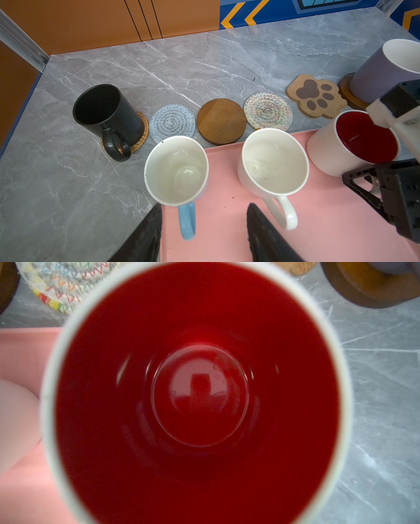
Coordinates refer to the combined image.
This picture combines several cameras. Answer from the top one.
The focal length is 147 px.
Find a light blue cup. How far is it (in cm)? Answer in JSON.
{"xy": [177, 170], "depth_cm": 28.2}
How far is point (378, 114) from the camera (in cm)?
17.8
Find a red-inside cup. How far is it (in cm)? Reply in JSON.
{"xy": [354, 143], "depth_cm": 25.3}
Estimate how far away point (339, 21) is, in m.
0.476
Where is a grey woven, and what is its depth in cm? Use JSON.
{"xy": [172, 122], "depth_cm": 33.4}
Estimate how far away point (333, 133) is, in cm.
21.9
